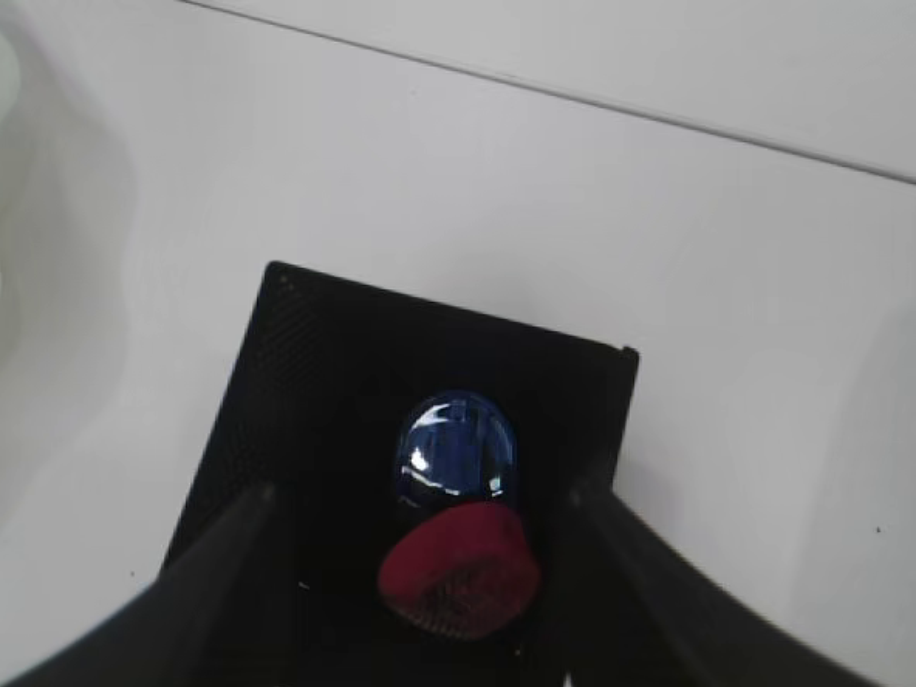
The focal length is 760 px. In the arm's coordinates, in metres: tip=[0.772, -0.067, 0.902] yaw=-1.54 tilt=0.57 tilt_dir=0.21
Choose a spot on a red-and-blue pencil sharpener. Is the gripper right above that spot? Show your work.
Red-and-blue pencil sharpener: at (455, 537)
Going straight down, the gripper lands at: (419, 499)
Gap right in the picture ~ 0.007 m
Gap up in the picture ~ -0.004 m
Picture right, in the arm's axes = (cos(yaw), sin(yaw)) = (cos(-1.54), sin(-1.54)) = (0.031, -1.000)
Picture up, in the arm's axes = (-sin(yaw), cos(yaw)) = (1.000, 0.031)
Move = gap right * picture right + gap up * picture up = 0.007 * (0.031, -1.000) + (-0.004) * (1.000, 0.031) = (-0.004, -0.007) m
Goal = tip + move = (0.772, -0.067) + (-0.004, -0.007) = (0.768, -0.074) m
Distance to move = sqrt((-0.004)**2 + (-0.007)**2) = 0.008 m
Lined up (within 0.02 m)? 0.008 < 0.02, so yes
